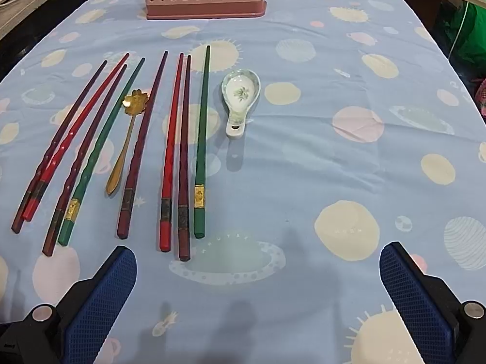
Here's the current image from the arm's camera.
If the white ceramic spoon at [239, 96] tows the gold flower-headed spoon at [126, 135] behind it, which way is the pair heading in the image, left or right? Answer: right
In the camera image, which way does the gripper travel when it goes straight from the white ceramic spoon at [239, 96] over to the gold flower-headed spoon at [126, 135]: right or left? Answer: left
